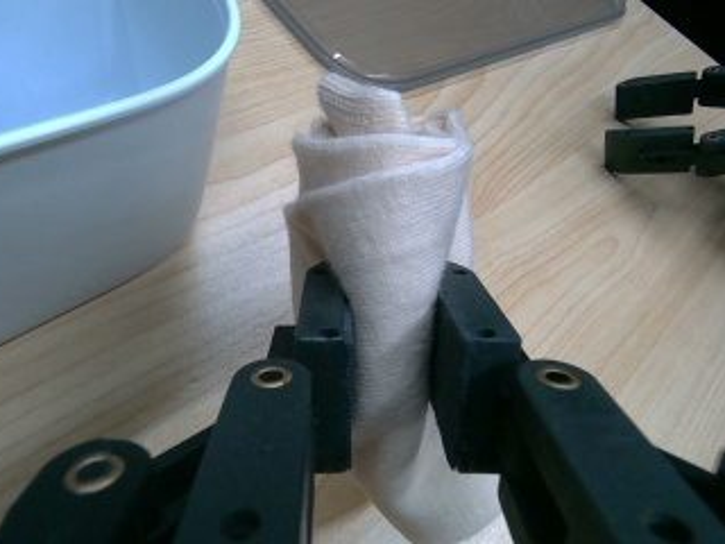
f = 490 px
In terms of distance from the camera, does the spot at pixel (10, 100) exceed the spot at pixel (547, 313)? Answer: No
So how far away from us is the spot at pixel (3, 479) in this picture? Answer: About 11.6cm
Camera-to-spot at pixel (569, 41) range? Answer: About 34.5cm
